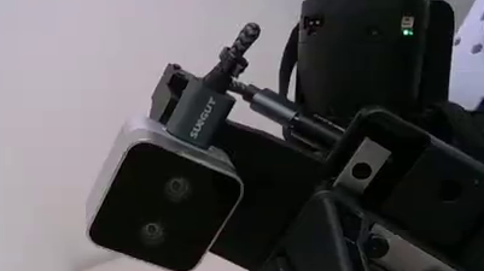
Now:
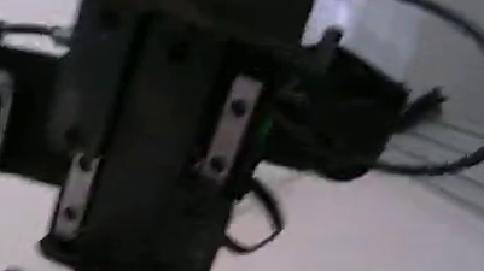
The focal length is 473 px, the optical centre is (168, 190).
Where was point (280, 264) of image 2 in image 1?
hidden
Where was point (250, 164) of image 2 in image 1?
moved
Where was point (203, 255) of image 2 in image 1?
moved
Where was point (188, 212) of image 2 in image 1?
moved
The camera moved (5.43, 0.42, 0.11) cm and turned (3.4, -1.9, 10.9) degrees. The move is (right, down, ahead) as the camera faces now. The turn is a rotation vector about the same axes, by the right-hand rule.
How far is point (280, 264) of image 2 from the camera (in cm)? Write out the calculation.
In image 1: hidden, so can't triangulate
Estimated depth ≈ 78.5 cm
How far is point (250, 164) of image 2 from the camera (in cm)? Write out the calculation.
In image 1: it moved, so can't triangulate
Estimated depth ≈ 16.3 cm
